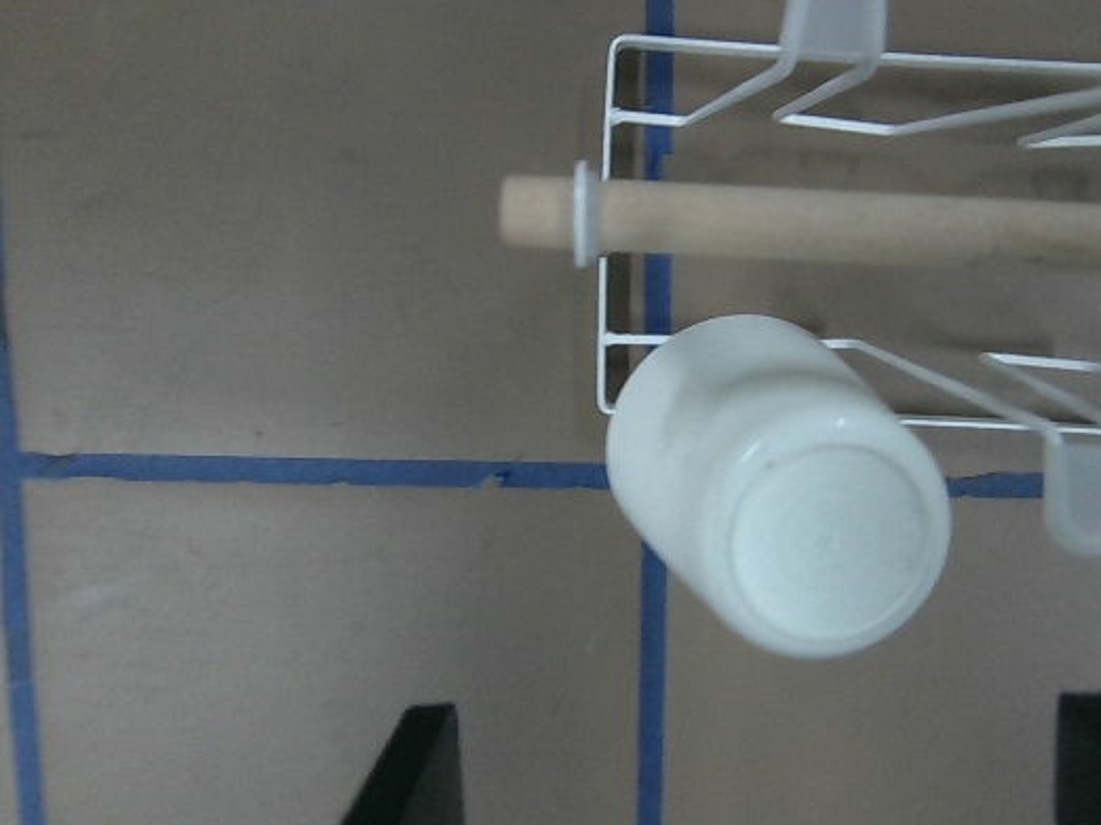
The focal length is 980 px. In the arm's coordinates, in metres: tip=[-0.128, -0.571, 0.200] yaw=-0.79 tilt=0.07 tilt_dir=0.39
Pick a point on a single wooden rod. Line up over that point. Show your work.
Single wooden rod: at (950, 224)
Going straight down, the gripper lands at: (732, 636)
Offset right in the picture ≈ 0.041 m
Offset up in the picture ≈ 0.082 m
Picture right, in the arm's axes = (cos(yaw), sin(yaw)) = (cos(-0.79), sin(-0.79)) = (0.704, -0.710)
Picture up, in the arm's axes = (-sin(yaw), cos(yaw)) = (0.710, 0.704)
Move = offset right * picture right + offset up * picture up = 0.041 * (0.704, -0.710) + 0.082 * (0.710, 0.704) = (0.087, 0.029) m
New position = tip + move = (-0.128, -0.571) + (0.087, 0.029) = (-0.041, -0.542) m
Distance to move = sqrt(0.087^2 + 0.029^2) = 0.092 m
Lined up before moving (within 0.02 m)? 0.092 >= 0.02, so no
